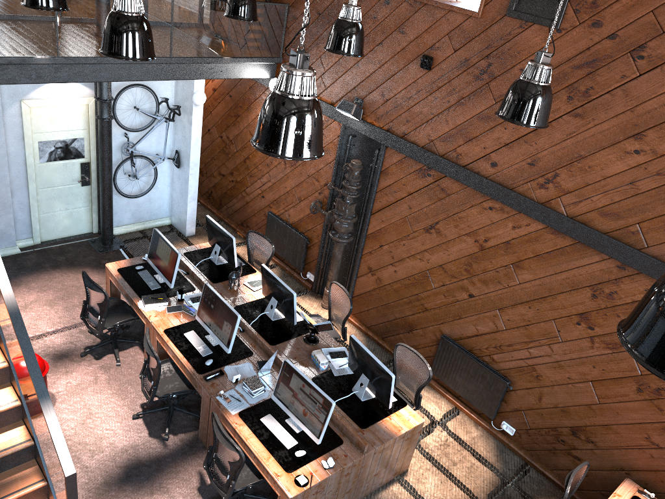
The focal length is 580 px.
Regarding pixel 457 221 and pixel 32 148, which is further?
pixel 32 148

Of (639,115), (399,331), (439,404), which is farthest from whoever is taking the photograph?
(399,331)

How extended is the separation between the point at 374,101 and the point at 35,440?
17.2 ft

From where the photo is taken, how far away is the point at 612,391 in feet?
19.1

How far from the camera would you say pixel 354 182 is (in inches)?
305

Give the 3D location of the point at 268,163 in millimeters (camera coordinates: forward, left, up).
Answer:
(9271, 1030, 1385)

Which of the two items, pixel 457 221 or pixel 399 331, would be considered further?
pixel 399 331

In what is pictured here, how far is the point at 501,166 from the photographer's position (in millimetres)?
6189

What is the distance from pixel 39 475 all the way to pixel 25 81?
13.8 ft

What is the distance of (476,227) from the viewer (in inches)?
260

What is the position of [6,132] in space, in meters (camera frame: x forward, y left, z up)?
(7.87, 4.46, 1.59)

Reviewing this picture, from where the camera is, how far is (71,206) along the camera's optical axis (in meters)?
8.99

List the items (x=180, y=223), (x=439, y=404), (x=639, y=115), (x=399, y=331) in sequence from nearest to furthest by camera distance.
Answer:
(x=639, y=115) → (x=439, y=404) → (x=399, y=331) → (x=180, y=223)

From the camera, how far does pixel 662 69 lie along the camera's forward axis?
16.0ft

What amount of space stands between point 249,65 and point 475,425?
18.9ft

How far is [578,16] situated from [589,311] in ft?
9.30

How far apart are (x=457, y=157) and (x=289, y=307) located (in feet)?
8.50

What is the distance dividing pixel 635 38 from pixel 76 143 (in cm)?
738

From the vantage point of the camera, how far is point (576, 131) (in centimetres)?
552

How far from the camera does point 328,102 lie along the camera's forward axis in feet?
26.0

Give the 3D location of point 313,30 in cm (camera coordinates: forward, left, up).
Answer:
(786, 25, 298)

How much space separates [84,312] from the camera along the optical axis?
22.7ft
